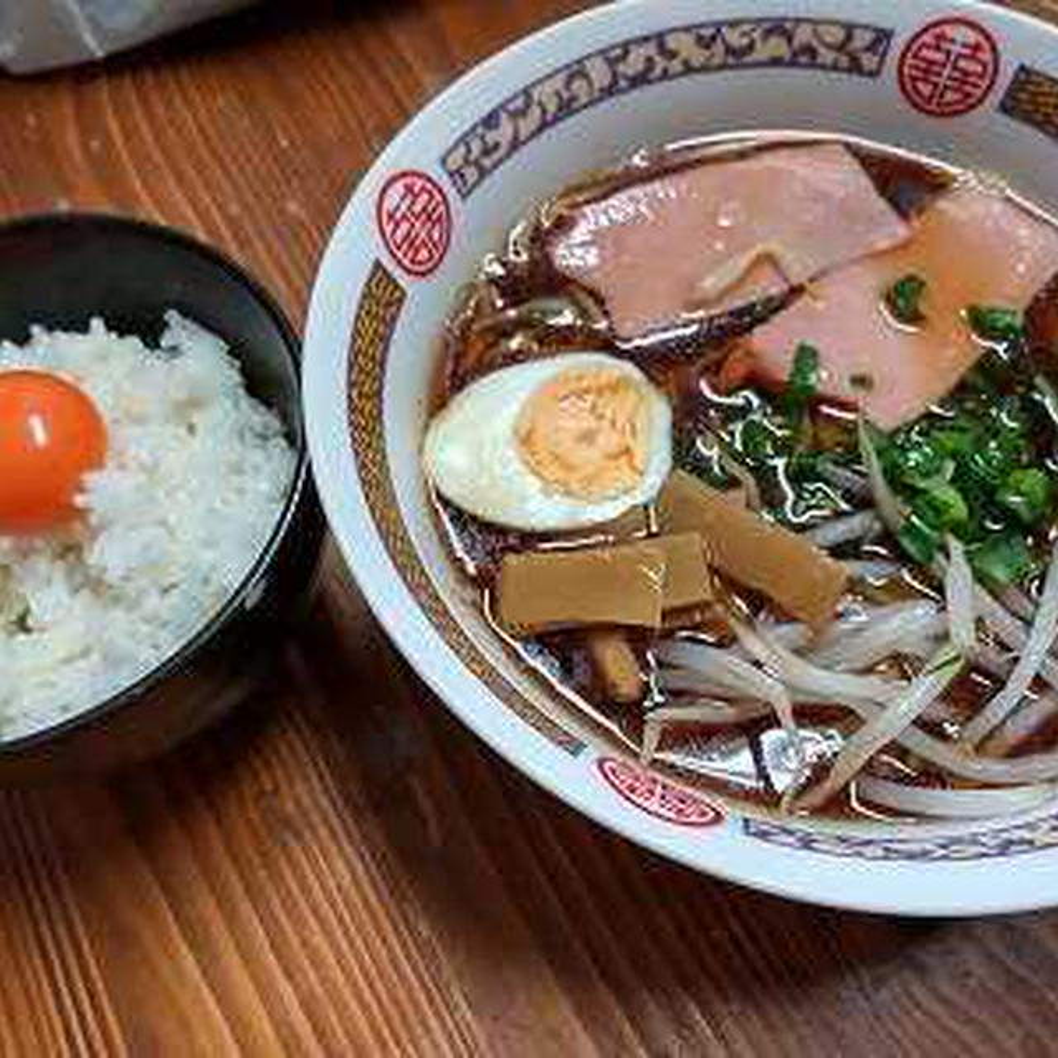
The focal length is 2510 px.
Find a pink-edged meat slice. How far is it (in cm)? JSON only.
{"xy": [724, 233], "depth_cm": 57.5}
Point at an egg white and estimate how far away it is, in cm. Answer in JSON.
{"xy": [500, 465], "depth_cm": 54.1}
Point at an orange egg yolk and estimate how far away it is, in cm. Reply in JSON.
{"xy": [586, 433], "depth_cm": 54.6}
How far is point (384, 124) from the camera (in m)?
0.63
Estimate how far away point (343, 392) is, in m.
0.51
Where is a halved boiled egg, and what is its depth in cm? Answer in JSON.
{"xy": [552, 442], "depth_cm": 54.4}
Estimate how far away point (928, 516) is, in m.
0.53
